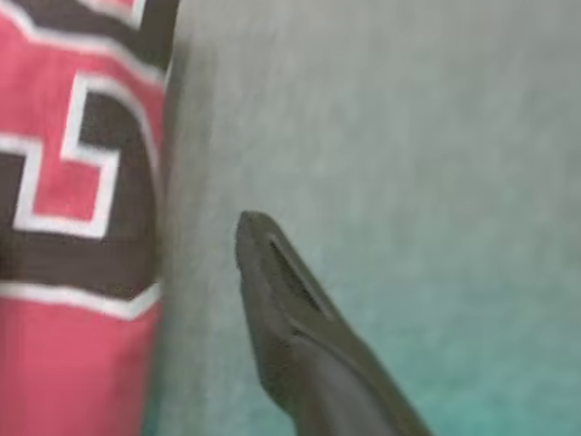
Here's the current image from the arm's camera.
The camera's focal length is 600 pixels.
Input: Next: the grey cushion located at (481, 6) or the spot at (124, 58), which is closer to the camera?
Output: the spot at (124, 58)
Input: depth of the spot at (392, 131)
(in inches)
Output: 5 inches
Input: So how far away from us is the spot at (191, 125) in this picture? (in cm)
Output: 14 centimetres
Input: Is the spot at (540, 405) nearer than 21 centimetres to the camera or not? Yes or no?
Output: yes
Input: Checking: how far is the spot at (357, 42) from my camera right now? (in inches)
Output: 6 inches
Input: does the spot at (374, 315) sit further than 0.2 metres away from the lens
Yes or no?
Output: no
